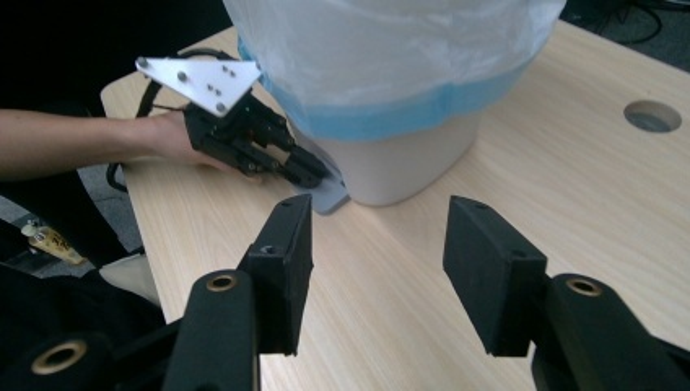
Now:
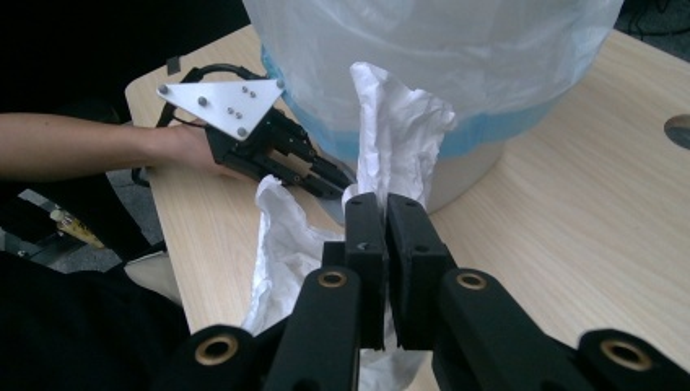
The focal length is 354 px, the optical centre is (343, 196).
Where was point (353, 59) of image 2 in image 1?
[322, 26]
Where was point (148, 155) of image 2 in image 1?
[125, 145]
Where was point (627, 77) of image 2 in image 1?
[588, 68]
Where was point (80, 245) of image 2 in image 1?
[54, 261]
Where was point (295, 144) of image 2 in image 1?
[273, 132]
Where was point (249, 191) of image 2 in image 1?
[227, 181]
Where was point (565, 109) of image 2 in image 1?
[533, 99]
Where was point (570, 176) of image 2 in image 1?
[539, 159]
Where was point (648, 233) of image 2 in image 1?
[614, 208]
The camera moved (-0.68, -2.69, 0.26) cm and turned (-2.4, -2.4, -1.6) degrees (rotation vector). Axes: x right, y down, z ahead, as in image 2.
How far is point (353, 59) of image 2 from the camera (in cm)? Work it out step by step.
In image 1: (322, 26)
Lens distortion: small
Without the rotation = (322, 26) rotated by (2.4, 2.4, 1.6) degrees = (342, 7)
Parallax in y = 7 - 59 = -52 px
Pixels from centre = 7 - 196 = -189 px
Depth = (focal length * move down - pixels from centre * move ahead) / parallax = (354 * (-2.69) - (-189) * 0.26) / (-52) = (-952.26 - (-49.14)) / (-52) = -903.12 / (-52) = 17.4 cm
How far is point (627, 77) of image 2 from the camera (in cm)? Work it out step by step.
In image 1: (588, 68)
Lens distortion: small
Without the rotation = (588, 68) rotated by (2.4, 2.4, 1.6) degrees = (619, 54)
Parallax in y = 54 - 77 = -23 px
Pixels from centre = 54 - 196 = -142 px
Depth = (focal length * move down - pixels from centre * move ahead) / parallax = (354 * (-2.69) - (-142) * 0.26) / (-23) = (-952.26 - (-36.92)) / (-23) = -915.34 / (-23) = 39.8 cm
